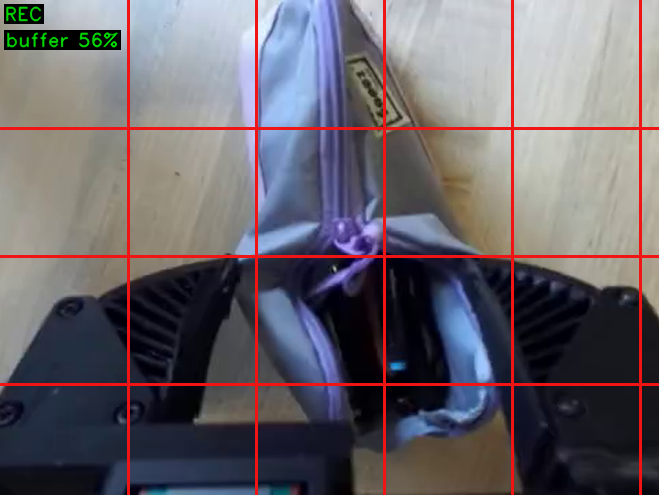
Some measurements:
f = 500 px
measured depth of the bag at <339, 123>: 20.1 cm
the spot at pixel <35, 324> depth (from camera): 27.5 cm
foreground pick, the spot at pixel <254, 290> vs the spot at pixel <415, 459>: the spot at pixel <254, 290>
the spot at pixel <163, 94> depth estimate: 27.6 cm
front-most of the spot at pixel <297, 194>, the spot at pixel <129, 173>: the spot at pixel <297, 194>
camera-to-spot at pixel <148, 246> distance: 27.4 cm
